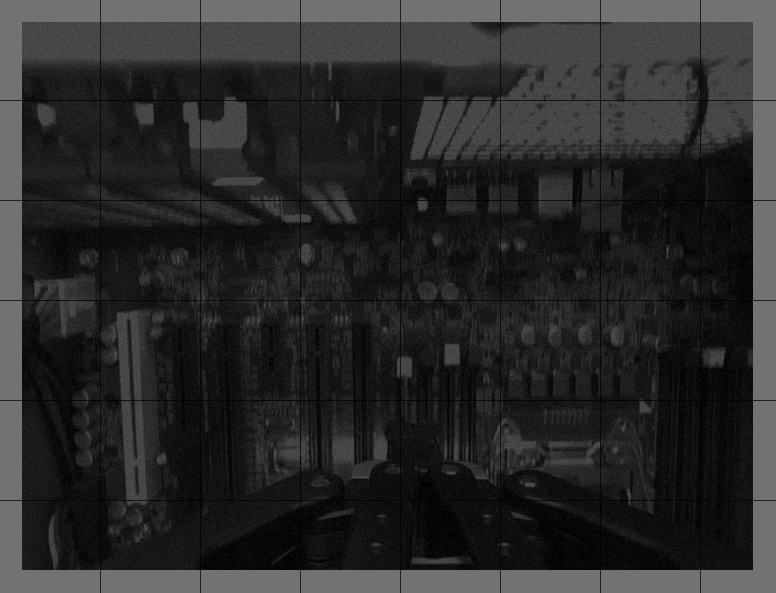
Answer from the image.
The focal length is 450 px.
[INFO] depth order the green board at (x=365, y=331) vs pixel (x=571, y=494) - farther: The green board at (x=365, y=331).
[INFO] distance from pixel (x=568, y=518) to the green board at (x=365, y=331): 12.4cm.
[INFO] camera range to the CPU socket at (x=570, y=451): 21.0cm.
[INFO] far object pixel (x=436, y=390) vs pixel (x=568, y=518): Pixel (x=436, y=390).
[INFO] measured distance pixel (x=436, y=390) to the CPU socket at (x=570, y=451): 7.0cm.
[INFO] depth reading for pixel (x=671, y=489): 21.2cm.
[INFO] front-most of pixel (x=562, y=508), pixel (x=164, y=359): Pixel (x=562, y=508).
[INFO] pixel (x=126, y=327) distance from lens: 19.3cm.
